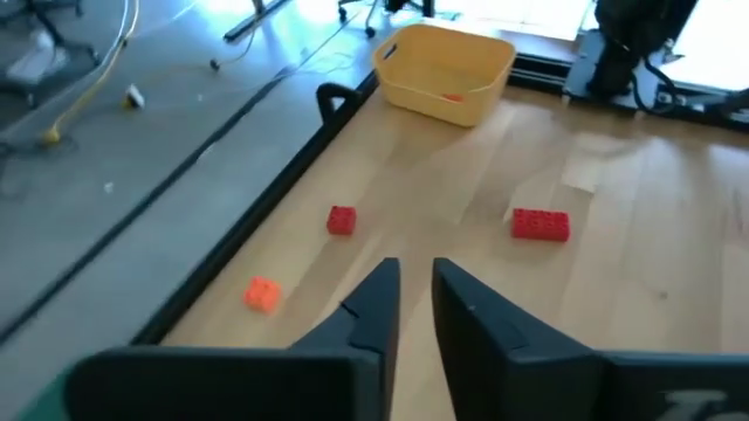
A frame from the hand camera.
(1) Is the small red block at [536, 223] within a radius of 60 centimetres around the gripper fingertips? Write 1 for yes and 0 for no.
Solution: 1
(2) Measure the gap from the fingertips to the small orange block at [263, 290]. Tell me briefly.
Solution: I estimate 36.4 centimetres.
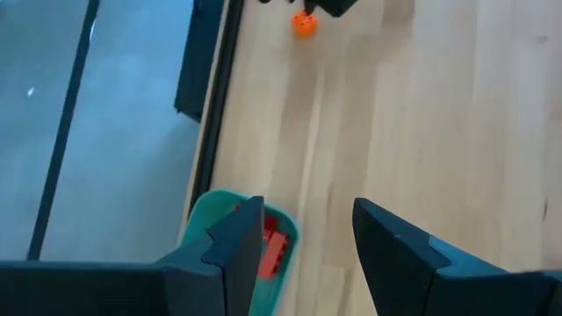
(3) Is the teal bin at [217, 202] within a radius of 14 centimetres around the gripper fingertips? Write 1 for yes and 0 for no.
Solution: 0
